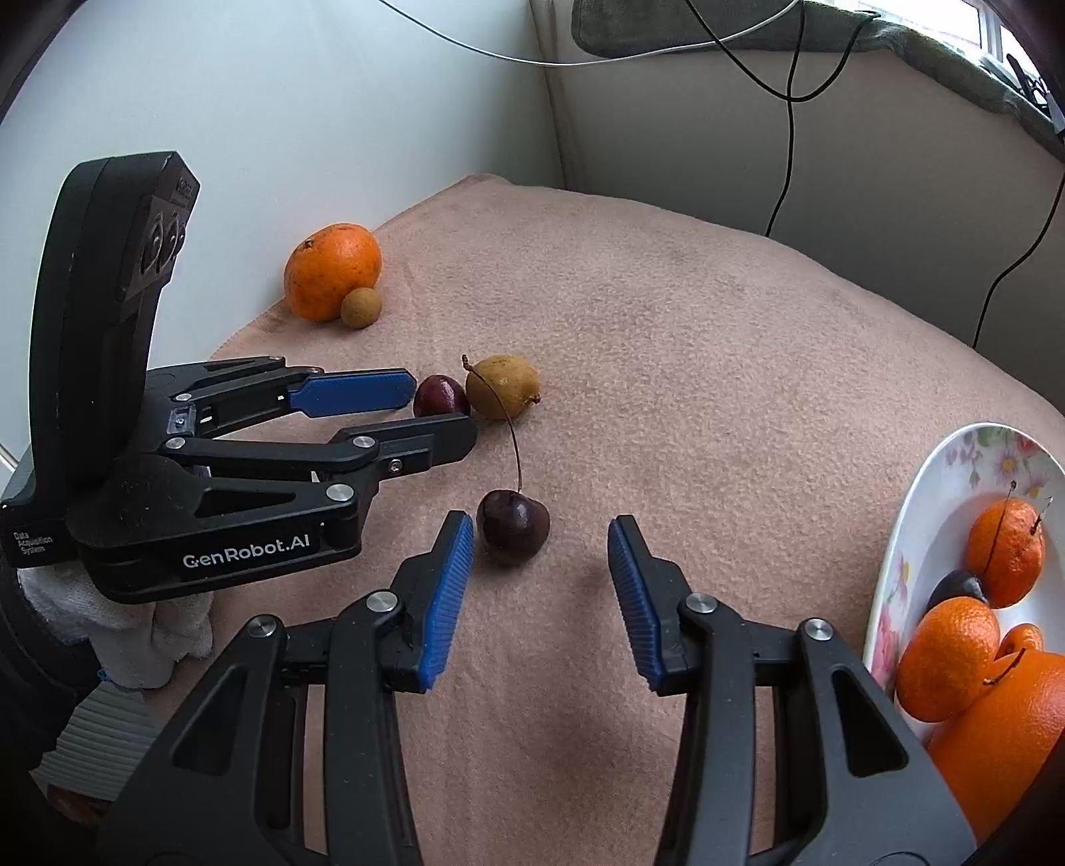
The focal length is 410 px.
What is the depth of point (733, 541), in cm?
12.3
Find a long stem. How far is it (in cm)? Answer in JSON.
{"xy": [486, 380], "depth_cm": 15.9}
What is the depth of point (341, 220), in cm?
27.9
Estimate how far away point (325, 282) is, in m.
0.22
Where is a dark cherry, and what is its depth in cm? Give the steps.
Pixel: (438, 395)
Endpoints: (414, 396), (465, 394)
Size in the image = sqrt((465 - 414)^2 + (396 - 394)^2) = 51 px
Physical size ≈ 2.2 cm
Depth = focal length * physical size / size in the image = 410 * 2.2 / 51 = 17.7 cm
